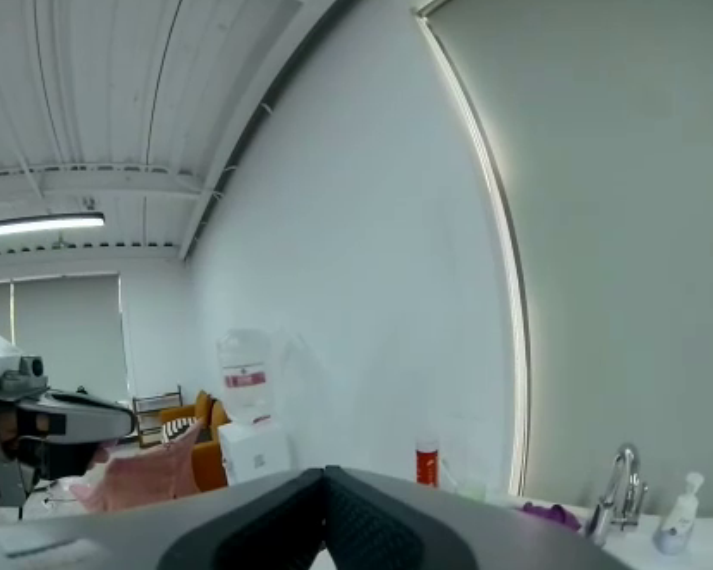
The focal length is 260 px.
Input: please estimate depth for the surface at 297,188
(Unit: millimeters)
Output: Approximately 1278 millimeters
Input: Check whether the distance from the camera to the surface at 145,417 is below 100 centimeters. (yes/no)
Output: No
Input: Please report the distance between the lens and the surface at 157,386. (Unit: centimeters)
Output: Approximately 293.5 centimeters
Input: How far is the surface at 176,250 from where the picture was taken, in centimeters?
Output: Approximately 360.2 centimeters
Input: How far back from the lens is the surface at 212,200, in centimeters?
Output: Approximately 257.4 centimeters
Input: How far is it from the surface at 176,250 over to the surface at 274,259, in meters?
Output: Approximately 3.254 meters
